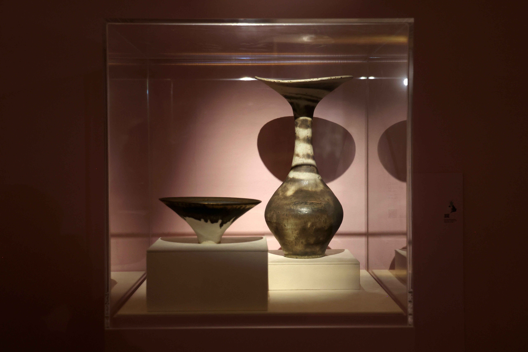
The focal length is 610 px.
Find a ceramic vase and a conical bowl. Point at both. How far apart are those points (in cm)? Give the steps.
Ceramic vase: at (304, 183), depth ≈ 129.1 cm
Conical bowl: at (209, 214), depth ≈ 118.7 cm
Offset in the image plane ≈ 19.9 cm
Depth offset = 129.1 − 118.7 = 10.4 cm
Total distance = √(offset in the image plane² + depth offset²) = √(19.9² + 10.4²) = 22.5 cm
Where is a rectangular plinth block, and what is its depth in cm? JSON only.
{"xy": [207, 275], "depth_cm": 114.8}
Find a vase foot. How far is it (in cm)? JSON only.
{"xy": [304, 256], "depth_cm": 129.4}
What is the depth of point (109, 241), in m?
1.16
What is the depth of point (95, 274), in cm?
117.4
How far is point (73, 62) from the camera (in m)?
1.17
